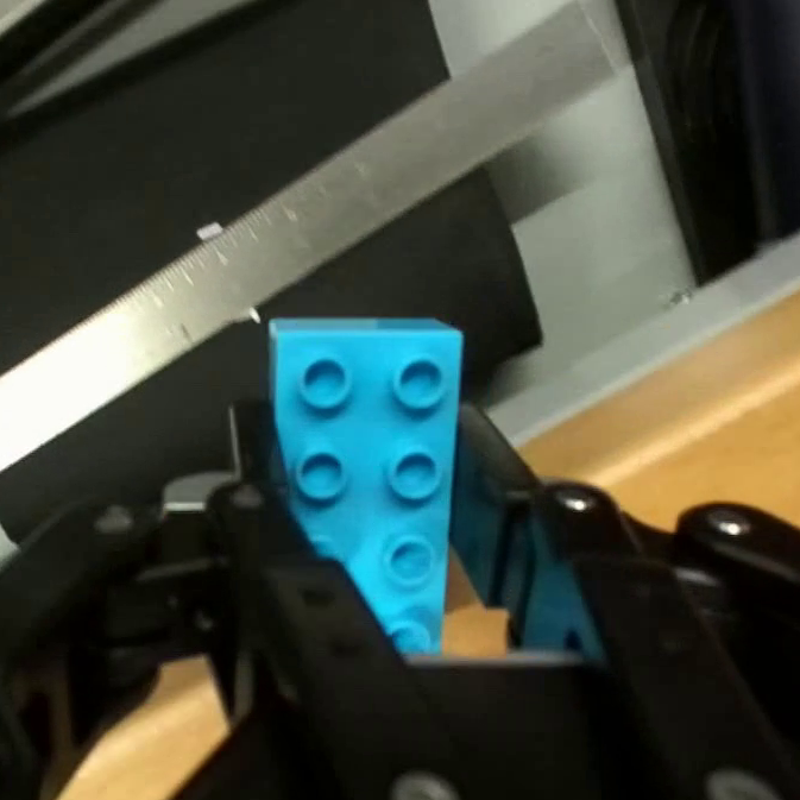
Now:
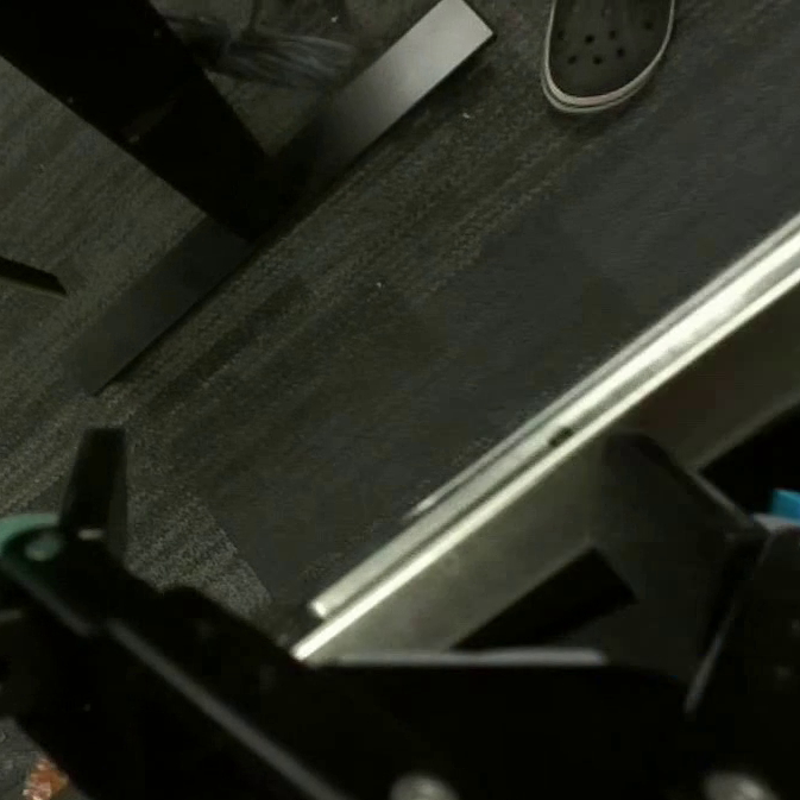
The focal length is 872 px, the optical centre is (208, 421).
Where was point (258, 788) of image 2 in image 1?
on the gripper
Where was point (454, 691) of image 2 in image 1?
on the gripper
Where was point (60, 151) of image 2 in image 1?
out of view
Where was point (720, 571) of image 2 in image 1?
on the gripper
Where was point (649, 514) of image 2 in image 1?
on the gripper
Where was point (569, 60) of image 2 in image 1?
out of view
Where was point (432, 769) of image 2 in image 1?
on the gripper
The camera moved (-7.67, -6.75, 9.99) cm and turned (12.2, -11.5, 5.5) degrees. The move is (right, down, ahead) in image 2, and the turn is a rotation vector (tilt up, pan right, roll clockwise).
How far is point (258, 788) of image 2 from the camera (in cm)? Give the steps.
In image 1: it moves with the camera, so can't triangulate
Estimated depth ≈ 7.7 cm
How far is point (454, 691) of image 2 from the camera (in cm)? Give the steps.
In image 1: it moves with the camera, so can't triangulate
Estimated depth ≈ 9.1 cm
